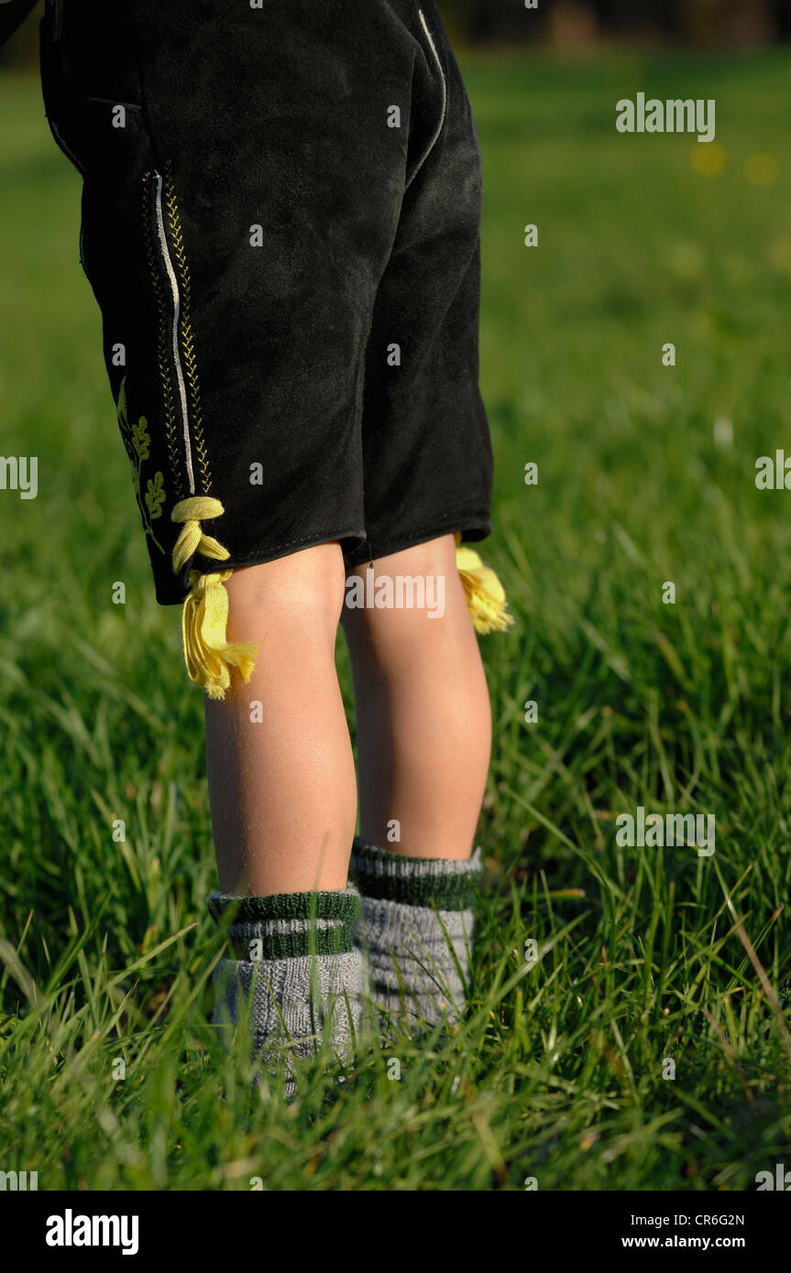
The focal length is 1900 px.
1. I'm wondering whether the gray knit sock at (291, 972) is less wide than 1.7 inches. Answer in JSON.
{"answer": false}
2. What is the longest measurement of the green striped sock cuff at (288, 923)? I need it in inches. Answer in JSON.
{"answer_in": 3}
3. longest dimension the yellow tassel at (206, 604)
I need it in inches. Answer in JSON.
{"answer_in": 4}
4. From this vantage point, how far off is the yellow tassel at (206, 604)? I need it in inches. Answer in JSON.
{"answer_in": 42}
